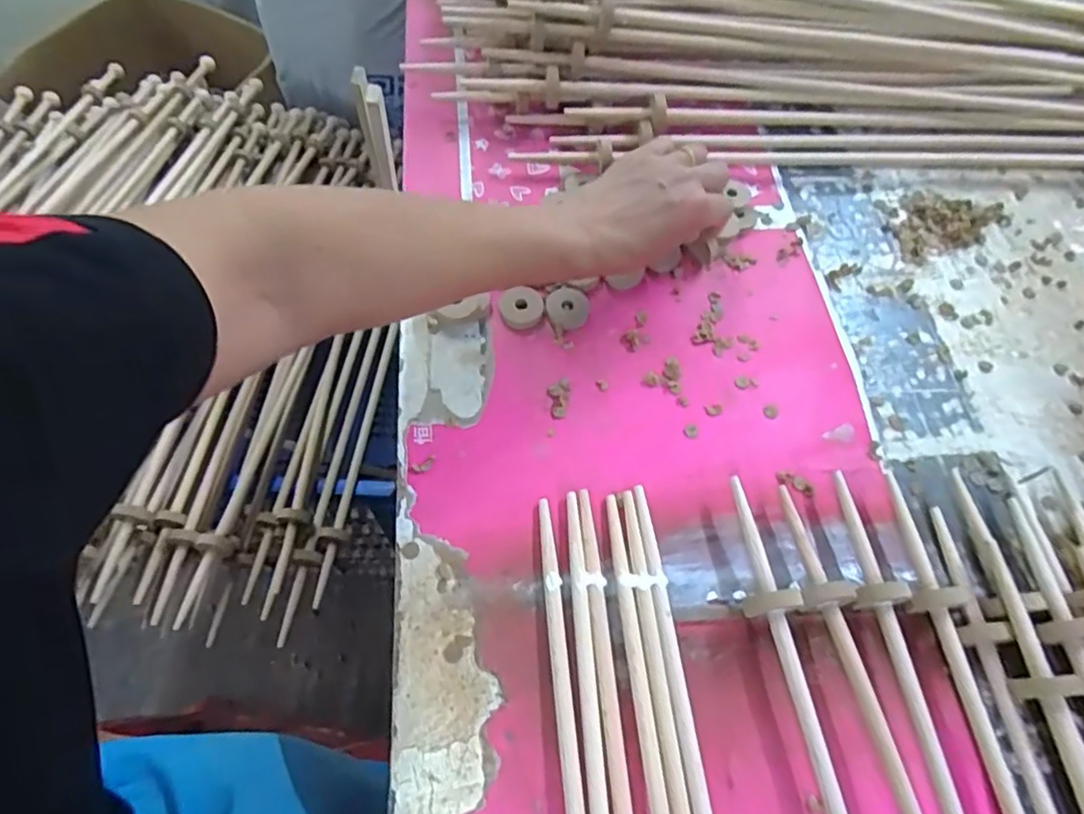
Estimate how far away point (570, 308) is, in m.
0.503
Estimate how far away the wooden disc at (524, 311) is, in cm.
49.8
